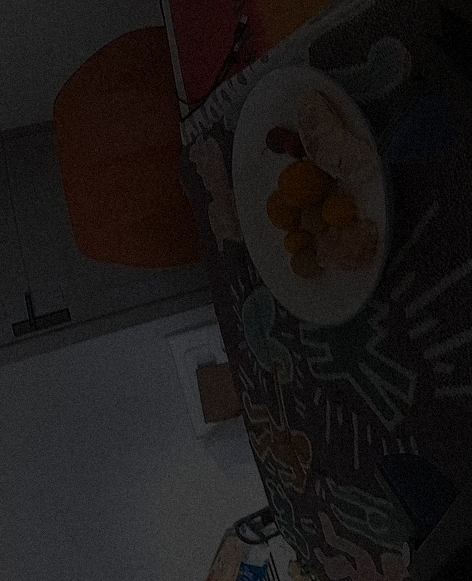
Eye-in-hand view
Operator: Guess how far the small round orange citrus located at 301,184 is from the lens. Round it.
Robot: Roughly 34 centimetres.
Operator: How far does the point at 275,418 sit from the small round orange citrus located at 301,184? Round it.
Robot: Roughly 33 centimetres.
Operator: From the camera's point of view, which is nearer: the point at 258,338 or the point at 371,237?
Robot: The point at 371,237.
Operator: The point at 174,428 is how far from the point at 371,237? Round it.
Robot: Roughly 170 centimetres.
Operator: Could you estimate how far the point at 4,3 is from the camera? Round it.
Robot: Roughly 82 centimetres.
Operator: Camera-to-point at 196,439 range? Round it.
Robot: Roughly 190 centimetres.
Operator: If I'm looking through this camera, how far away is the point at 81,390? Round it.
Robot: Roughly 172 centimetres.
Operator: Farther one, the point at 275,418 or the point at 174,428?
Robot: The point at 174,428.
